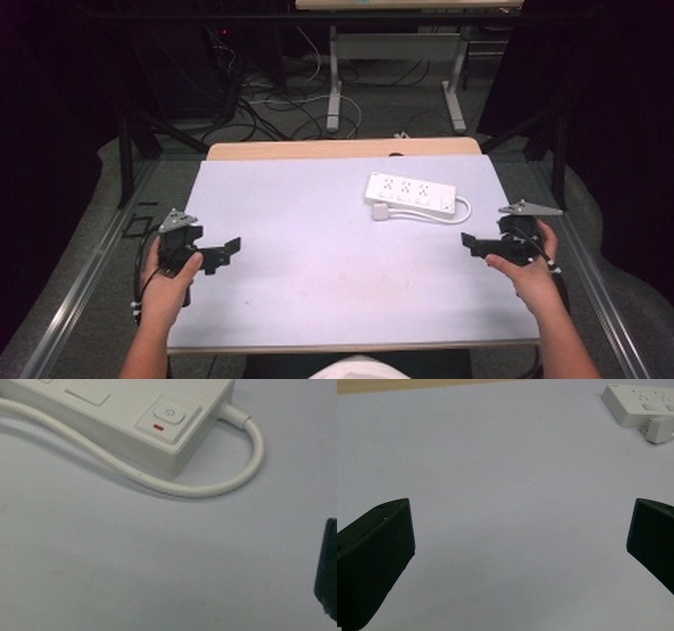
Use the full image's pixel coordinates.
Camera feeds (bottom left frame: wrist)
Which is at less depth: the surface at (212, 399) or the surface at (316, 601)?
surface at (316, 601)

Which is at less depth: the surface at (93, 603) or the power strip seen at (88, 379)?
surface at (93, 603)

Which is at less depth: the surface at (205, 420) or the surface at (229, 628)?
surface at (229, 628)

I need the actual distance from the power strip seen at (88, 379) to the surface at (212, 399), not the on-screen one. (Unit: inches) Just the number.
3.3

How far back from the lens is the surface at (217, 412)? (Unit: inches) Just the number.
10.1

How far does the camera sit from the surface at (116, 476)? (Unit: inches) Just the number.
9.4

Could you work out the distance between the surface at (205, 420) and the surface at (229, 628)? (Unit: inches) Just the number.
5.0

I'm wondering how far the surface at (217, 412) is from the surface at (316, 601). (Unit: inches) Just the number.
5.2

